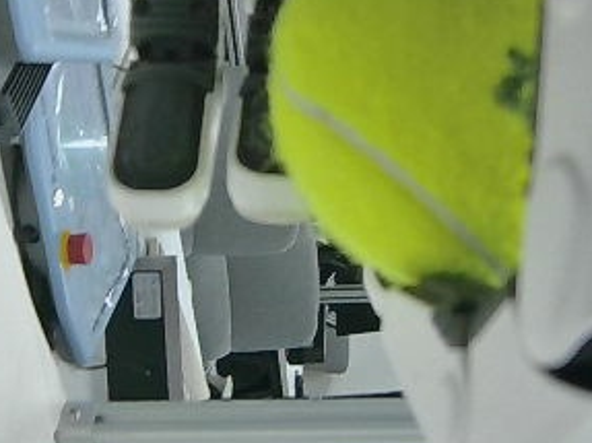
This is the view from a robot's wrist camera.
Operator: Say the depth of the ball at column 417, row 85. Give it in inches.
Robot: 4.3
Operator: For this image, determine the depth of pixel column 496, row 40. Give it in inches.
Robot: 4.2
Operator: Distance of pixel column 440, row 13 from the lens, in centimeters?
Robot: 10.8
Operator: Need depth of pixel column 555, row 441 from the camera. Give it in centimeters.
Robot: 9.1
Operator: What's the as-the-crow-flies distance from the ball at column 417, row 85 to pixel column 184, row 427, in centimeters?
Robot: 58.1
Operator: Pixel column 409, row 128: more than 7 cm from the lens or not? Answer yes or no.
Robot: Yes.
